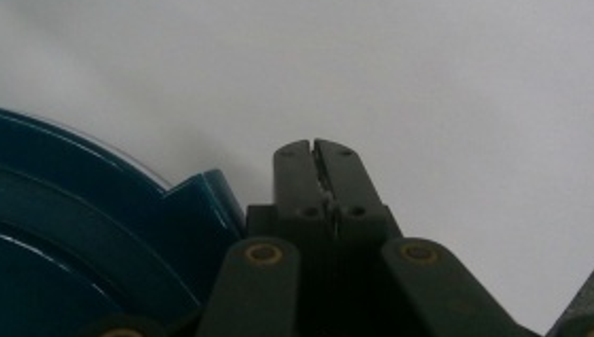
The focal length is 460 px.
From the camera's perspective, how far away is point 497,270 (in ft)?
0.564

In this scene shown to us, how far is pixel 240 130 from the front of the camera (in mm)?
156

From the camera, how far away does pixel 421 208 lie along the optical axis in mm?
167

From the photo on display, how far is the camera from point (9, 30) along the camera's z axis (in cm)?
14.4

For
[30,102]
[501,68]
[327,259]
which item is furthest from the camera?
[501,68]

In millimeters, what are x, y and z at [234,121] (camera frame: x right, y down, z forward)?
(-21, -16, 156)

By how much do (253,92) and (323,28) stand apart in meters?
0.033

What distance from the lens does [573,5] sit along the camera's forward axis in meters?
0.176

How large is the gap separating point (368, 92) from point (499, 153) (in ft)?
0.177

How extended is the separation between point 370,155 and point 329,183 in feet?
0.240

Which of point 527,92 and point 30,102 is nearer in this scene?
point 30,102

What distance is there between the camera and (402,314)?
65 mm

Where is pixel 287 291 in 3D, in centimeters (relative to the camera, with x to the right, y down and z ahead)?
(-0.1, 1.7, 6.4)

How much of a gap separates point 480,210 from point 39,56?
16.1cm

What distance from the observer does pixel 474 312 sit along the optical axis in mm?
60

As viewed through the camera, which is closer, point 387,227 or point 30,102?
point 387,227

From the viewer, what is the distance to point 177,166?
153mm

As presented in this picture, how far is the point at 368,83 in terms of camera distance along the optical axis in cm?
16.2

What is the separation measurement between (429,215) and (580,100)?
2.89 inches

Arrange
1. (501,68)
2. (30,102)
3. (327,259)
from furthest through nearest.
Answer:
(501,68) > (30,102) > (327,259)

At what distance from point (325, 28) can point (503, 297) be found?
0.383 feet

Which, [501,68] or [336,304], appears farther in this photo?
[501,68]

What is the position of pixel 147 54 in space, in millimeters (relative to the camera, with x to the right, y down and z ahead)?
(-50, -38, 151)
